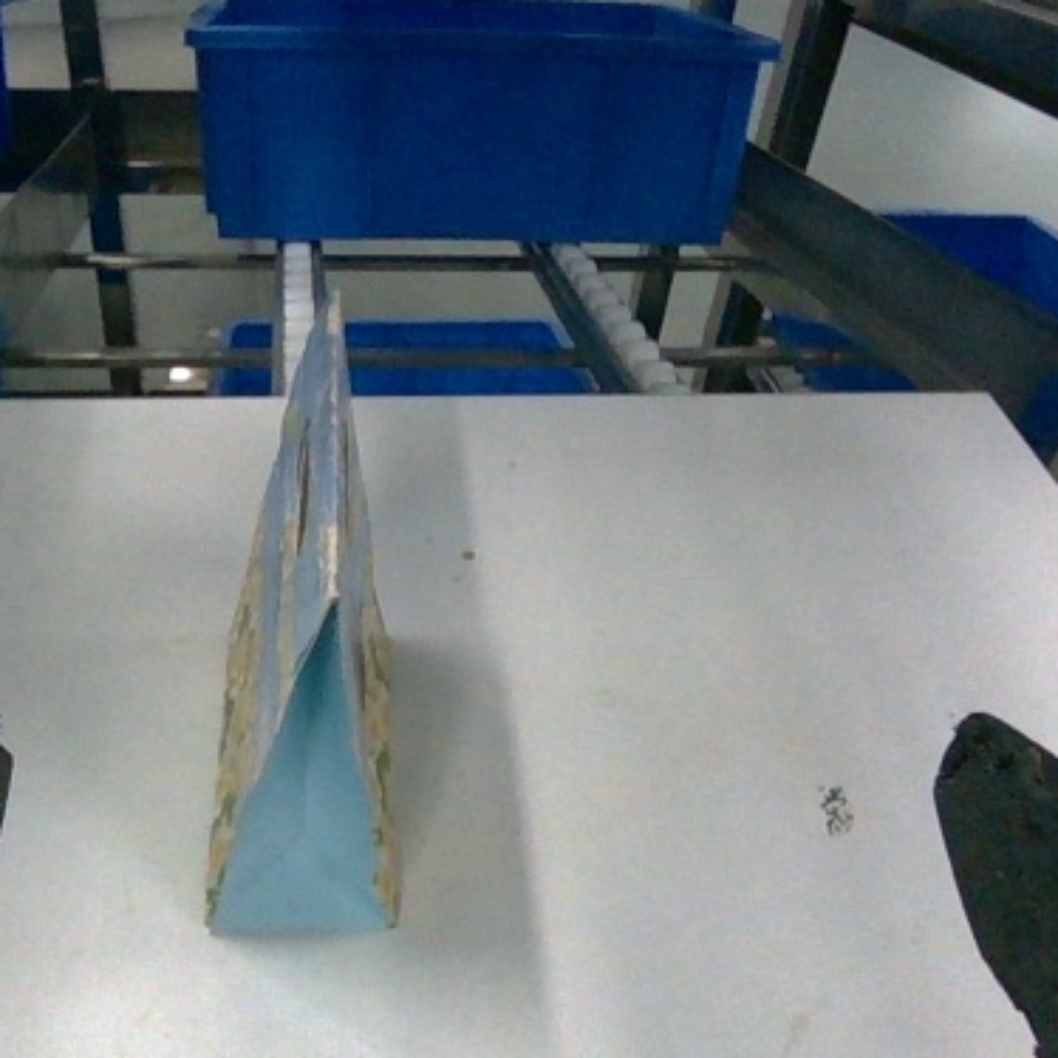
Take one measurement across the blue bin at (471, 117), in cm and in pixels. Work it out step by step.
Physical size ~ 43.3 cm
Opposite edges: (201, 116), (744, 120)
Size in pixels = sqrt((744 - 201)**2 + (120 - 116)**2) = 543 px
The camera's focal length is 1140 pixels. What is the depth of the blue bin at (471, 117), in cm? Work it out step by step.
Distance from the camera = focal length * physical size / size in pixels = 1140 * 43.3 / 543 = 90.9 cm
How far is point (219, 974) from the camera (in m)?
0.325
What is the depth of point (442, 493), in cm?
49.5
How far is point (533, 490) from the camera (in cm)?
49.7
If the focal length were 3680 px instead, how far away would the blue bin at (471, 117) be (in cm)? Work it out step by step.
Distance from the camera = focal length * physical size / size in pixels = 3680 * 43.3 / 543 = 293.5 cm
